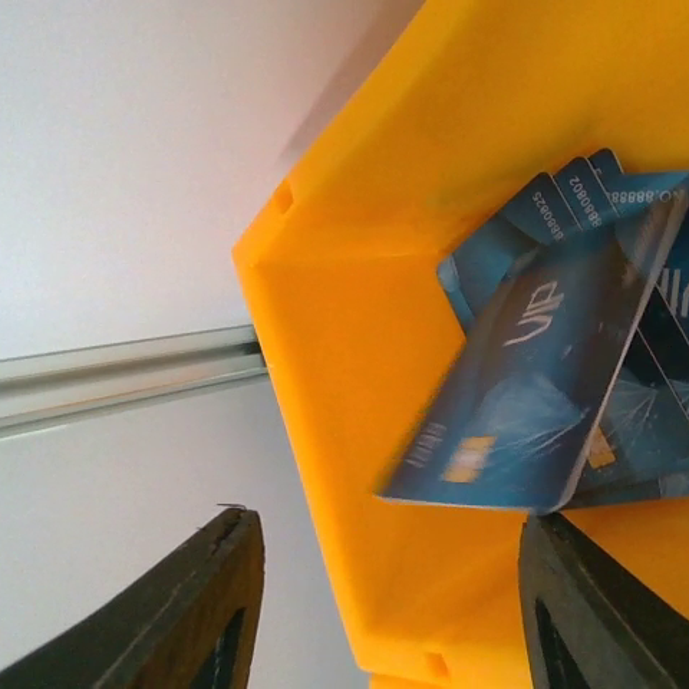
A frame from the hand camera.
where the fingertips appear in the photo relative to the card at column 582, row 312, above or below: below
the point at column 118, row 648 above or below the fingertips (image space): below
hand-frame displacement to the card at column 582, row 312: 0.042 meters right, 0.023 meters up, 0.045 meters forward
